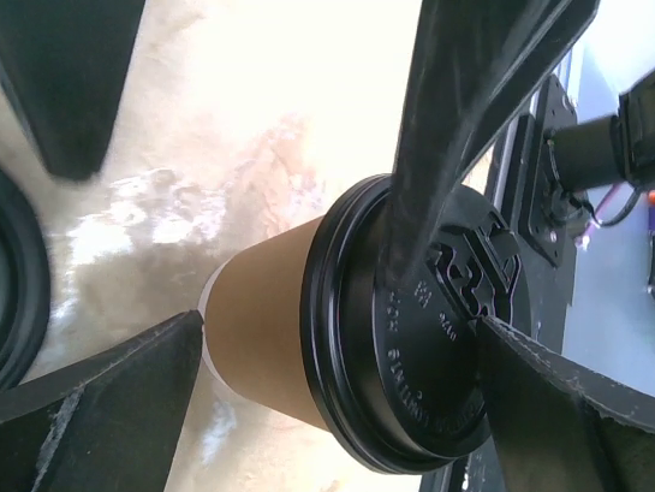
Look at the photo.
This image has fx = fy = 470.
[INFO] the black lid near (x=391, y=356) left or right of hand: right
